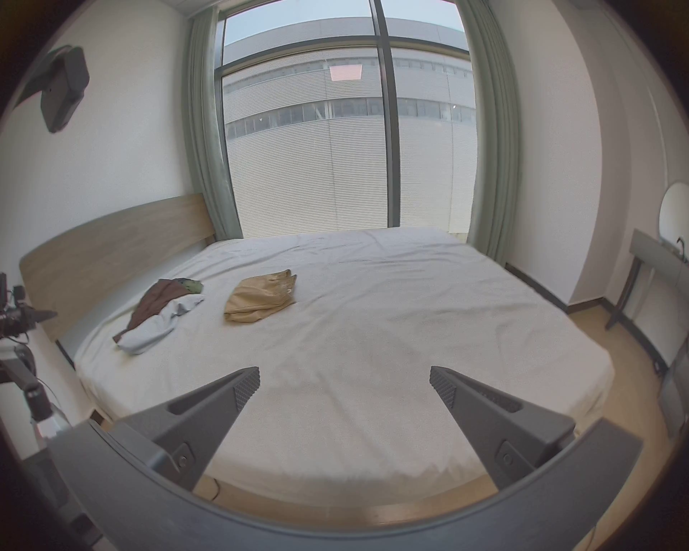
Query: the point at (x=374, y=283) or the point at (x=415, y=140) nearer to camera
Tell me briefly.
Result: It looks like the point at (x=374, y=283) is nearer.
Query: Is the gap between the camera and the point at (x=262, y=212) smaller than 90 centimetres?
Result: No
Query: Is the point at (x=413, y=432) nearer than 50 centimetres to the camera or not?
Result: Yes
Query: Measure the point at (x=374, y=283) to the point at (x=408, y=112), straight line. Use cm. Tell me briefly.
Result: Close to 142.8 centimetres.
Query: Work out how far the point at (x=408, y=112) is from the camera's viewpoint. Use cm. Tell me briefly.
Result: Estimated at 110.8 centimetres.
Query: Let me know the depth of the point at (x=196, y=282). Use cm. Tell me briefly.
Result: 70.8 centimetres.
